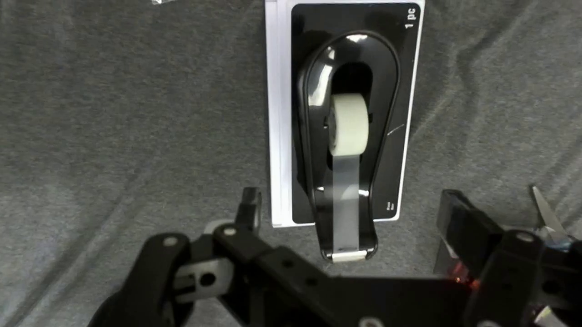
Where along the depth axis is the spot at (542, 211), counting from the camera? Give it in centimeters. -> Roughly 37.2 cm.
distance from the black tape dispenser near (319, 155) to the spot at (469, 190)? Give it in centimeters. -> Roughly 20.2 cm.
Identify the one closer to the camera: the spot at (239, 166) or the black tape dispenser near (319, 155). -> The black tape dispenser near (319, 155).
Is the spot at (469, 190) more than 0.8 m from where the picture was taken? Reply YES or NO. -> NO.
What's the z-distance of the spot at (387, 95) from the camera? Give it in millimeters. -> Roughly 243 mm.
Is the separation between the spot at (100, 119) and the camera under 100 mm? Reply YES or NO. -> NO.
